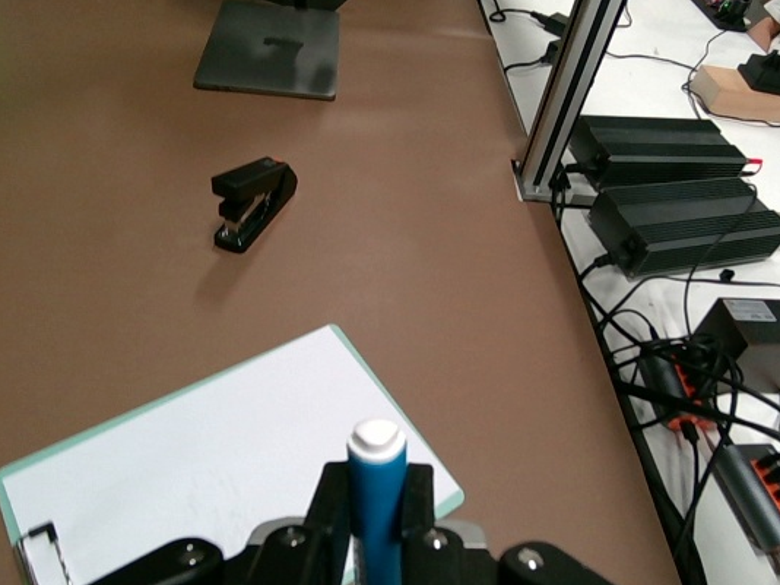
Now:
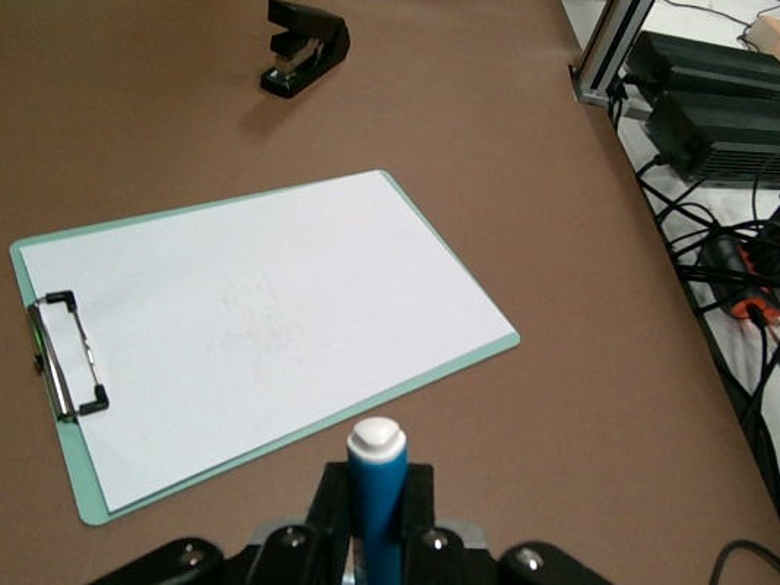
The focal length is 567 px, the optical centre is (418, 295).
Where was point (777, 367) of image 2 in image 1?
[711, 480]
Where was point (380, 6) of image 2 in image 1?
[327, 121]
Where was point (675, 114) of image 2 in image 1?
[612, 214]
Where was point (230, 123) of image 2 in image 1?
[187, 295]
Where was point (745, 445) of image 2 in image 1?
[676, 577]
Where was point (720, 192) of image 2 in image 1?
[662, 283]
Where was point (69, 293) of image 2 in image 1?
[50, 523]
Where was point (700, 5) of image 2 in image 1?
[645, 53]
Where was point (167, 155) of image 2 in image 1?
[130, 345]
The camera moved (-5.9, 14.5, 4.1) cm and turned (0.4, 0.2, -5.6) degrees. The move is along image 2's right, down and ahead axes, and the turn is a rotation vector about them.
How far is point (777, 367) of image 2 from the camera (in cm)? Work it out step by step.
Match in image 1: (711, 480)
Lens distortion: small
Corrected for the turn = (711, 480) rotated by (-0.4, -0.2, 5.6) degrees = (690, 512)
Parallax in y = 512 - 367 = 145 px
Pixels from centre = 512 - 295 = 217 px
Depth = (focal length * move down - pixels from centre * move ahead) / parallax = (567 * 14.5 - 217 * 4.1) / 145 = (8221.5 - 889.7) / 145 = 7331.8 / 145 = 50.6 cm
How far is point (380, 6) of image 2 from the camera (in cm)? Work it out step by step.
Match in image 1: (327, 121)
Lens distortion: small
Corrected for the turn = (327, 121) rotated by (-0.4, -0.2, 5.6) degrees = (342, 117)
Parallax in y = 117 - 6 = 111 px
Pixels from centre = 117 - 295 = -178 px
Depth = (focal length * move down - pixels from centre * move ahead) / parallax = (567 * 14.5 - (-178) * 4.1) / 111 = (8221.5 - (-729.8)) / 111 = 8951.3 / 111 = 80.6 cm
